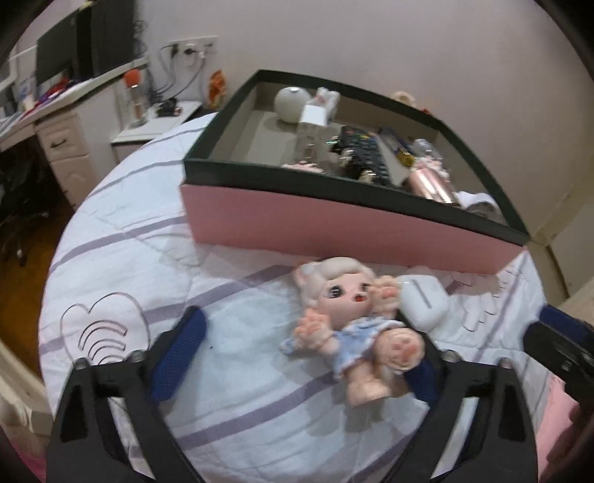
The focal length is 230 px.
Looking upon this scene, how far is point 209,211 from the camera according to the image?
11.5 cm

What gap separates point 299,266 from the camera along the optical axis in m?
0.136

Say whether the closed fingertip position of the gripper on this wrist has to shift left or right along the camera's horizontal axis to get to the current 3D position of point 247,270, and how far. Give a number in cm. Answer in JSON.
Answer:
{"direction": "left", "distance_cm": 2.5}

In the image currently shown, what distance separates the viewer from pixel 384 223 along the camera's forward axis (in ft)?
0.386

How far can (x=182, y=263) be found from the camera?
0.402 feet

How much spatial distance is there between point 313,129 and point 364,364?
170 mm

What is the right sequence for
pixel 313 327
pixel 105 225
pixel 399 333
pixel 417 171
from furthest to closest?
pixel 417 171 > pixel 105 225 > pixel 313 327 > pixel 399 333

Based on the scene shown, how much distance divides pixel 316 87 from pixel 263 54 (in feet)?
2.707

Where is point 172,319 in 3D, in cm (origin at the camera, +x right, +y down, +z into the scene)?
(-6.1, 3.9, 10.2)

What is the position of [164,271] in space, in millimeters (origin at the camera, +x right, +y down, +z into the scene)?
(-73, 16, 117)

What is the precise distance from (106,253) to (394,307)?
0.168m

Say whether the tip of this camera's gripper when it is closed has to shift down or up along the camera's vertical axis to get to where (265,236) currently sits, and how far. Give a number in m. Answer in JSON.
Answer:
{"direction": "up", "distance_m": 0.039}

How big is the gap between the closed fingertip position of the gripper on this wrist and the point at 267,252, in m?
0.034

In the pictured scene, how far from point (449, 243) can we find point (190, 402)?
17.8cm

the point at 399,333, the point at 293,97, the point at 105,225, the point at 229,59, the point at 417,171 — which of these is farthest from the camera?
the point at 229,59

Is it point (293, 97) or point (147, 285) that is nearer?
point (147, 285)

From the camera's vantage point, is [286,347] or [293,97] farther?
[293,97]

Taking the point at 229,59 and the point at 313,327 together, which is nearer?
the point at 313,327

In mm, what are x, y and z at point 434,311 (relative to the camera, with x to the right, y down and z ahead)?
(85, 40, 114)

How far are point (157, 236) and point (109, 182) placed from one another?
0.307 ft

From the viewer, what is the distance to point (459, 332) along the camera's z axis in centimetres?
12.3

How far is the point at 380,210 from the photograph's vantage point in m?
0.111

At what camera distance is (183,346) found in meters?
0.081

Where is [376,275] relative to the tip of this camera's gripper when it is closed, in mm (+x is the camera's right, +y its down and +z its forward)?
(56, -14, 11)

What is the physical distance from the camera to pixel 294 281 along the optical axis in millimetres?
129

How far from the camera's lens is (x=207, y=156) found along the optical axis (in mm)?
123

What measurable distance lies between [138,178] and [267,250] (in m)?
0.130
